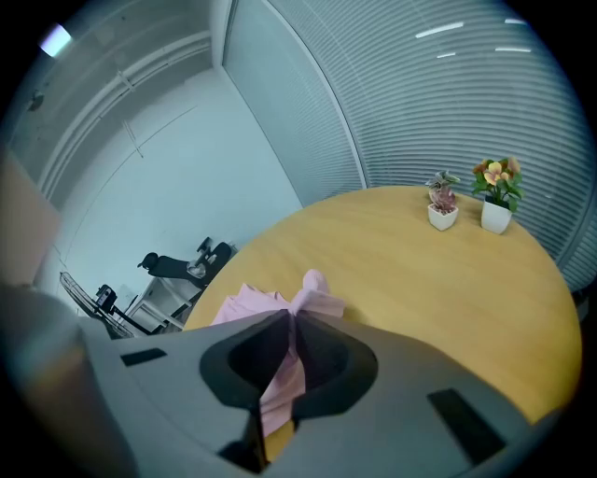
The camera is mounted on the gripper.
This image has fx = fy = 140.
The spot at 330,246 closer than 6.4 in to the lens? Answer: nope
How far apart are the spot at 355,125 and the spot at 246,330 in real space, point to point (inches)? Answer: 36.1 in
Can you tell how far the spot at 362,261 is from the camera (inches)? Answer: 11.0 in
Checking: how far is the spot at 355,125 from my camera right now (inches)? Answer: 23.3 in
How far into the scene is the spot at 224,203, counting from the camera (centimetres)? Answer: 160.7 cm
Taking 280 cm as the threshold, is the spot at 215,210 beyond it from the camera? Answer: nope
